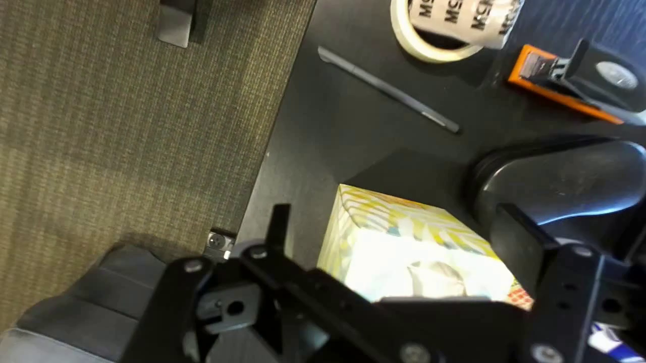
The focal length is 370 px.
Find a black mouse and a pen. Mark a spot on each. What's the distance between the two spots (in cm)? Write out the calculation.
Black mouse: pixel (565, 177), depth ≈ 33.2 cm
Pen: pixel (388, 91), depth ≈ 34.9 cm
Offset in the image plane ≈ 17.5 cm
Depth offset = 34.9 − 33.2 = 1.7 cm
Total distance = √(offset in the image plane² + depth offset²) = √(17.5² + 1.7²) = 17.6 cm
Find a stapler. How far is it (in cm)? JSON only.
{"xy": [571, 81], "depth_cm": 28.2}
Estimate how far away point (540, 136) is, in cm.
36.9
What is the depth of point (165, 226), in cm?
112.7
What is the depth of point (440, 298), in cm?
9.9
